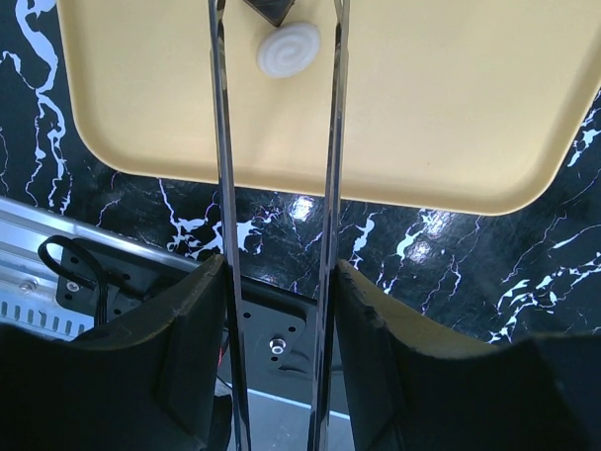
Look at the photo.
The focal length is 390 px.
Gripper tips nearest to the orange tray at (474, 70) or the cream-white round chocolate?
=> The cream-white round chocolate.
